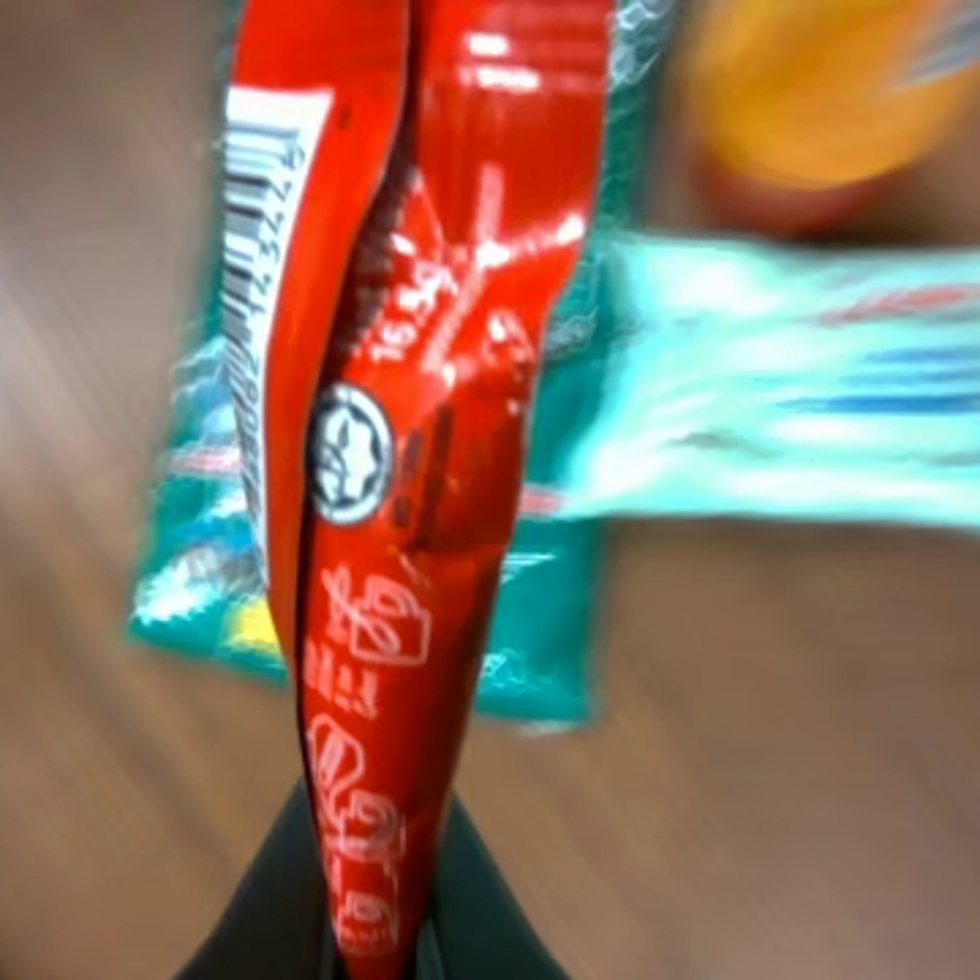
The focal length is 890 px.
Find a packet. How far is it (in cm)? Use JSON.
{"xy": [853, 385], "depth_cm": 22.9}
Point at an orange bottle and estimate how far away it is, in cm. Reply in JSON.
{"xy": [834, 83], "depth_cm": 18.4}
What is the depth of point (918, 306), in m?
0.23
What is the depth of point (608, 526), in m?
0.26
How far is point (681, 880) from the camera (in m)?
0.25
